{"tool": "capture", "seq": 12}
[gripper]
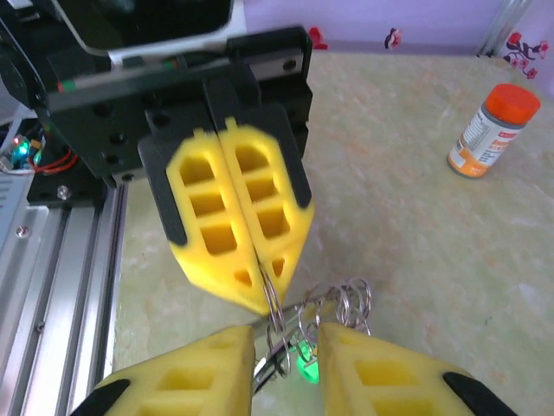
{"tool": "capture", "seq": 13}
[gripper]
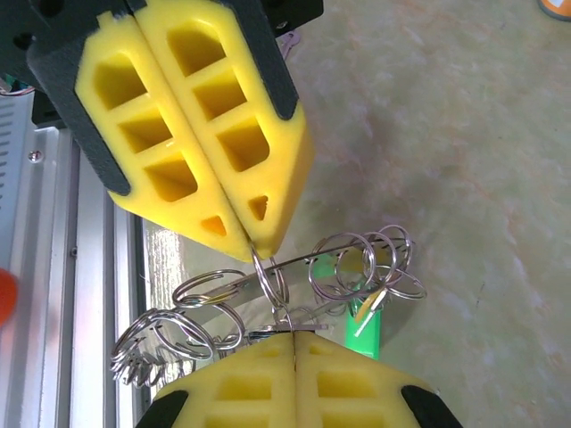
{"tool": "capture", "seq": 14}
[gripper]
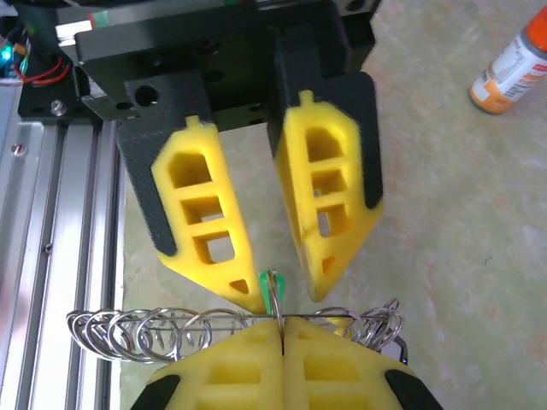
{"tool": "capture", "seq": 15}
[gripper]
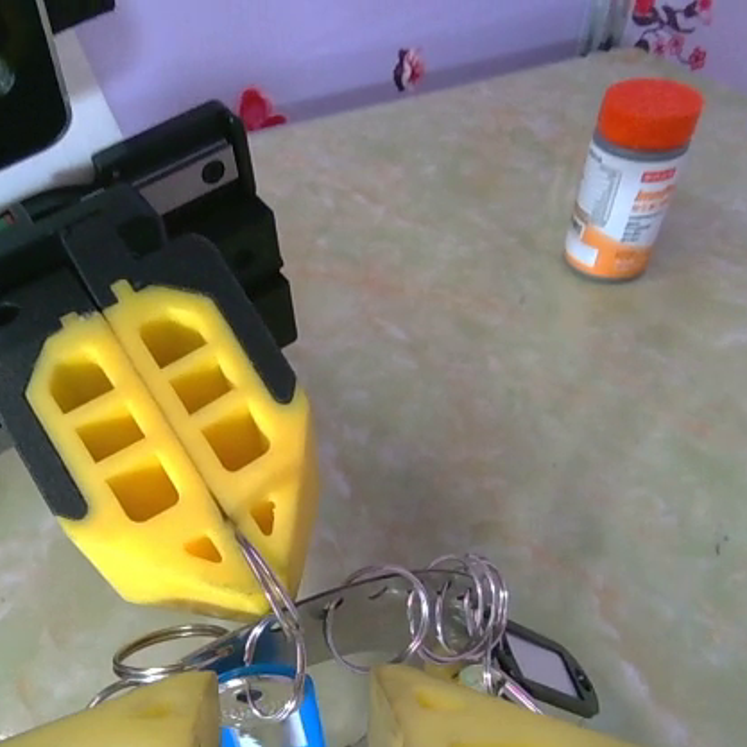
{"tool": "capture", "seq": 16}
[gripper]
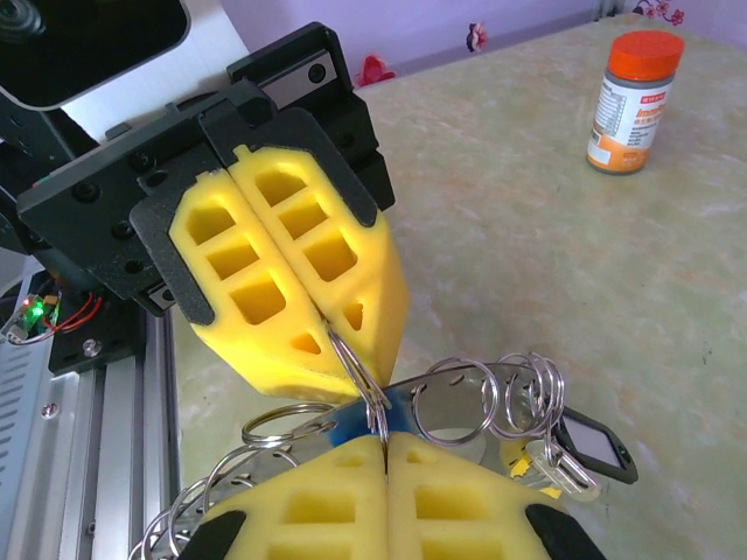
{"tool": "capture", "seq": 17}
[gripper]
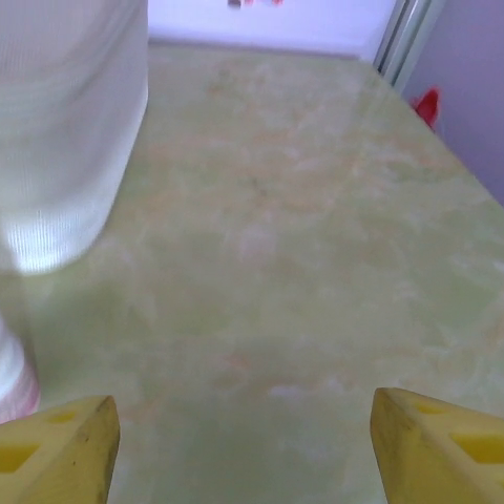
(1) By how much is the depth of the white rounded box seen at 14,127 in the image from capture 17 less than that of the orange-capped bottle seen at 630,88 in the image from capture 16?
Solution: 216 mm
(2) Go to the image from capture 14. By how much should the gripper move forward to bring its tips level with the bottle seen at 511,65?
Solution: 319 mm
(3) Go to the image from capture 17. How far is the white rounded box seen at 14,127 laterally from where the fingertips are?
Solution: left: 81 mm
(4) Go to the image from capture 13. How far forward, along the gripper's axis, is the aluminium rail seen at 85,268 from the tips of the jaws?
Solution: 146 mm
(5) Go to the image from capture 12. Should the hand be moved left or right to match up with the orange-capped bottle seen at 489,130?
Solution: right
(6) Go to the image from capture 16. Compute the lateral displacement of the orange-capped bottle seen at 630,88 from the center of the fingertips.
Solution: right: 202 mm
